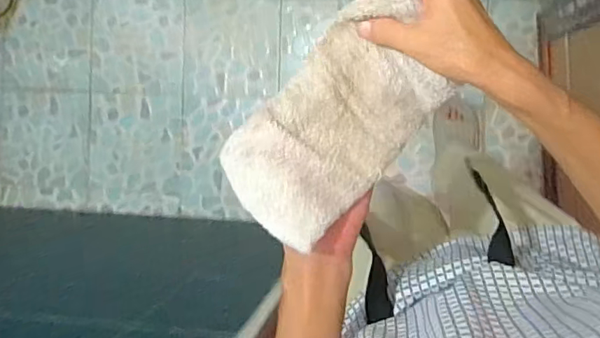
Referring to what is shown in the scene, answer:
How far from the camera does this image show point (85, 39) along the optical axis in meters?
1.669

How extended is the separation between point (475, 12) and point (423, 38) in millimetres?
46

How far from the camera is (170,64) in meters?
1.611

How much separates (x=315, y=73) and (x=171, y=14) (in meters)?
1.249

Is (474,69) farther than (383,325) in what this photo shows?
No

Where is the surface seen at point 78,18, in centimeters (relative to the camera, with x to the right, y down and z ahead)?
(-68.1, -47.3, 166.2)

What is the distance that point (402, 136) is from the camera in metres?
0.474

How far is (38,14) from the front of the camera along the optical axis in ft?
5.527

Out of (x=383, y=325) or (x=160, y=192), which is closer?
(x=383, y=325)

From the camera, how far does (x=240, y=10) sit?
1.558 m

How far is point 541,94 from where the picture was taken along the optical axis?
38.9cm

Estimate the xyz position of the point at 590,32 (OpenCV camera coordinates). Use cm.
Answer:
(59.6, -27.9, 101.1)

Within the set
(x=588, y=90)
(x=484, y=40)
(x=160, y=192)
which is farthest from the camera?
(x=160, y=192)

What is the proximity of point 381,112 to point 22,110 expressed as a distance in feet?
5.198

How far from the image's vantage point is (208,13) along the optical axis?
158.2 cm

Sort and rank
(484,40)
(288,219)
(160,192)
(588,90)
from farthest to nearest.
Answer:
(160,192), (588,90), (288,219), (484,40)

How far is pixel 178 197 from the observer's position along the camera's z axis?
1640 mm

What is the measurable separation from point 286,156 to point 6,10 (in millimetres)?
1579

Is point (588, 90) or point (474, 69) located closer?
point (474, 69)

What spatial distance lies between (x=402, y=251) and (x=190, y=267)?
3.054 feet

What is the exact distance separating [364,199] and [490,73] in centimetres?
16.7

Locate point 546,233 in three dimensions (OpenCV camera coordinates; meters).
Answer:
(0.299, 0.077, 0.629)

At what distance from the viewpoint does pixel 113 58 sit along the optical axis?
1652 millimetres
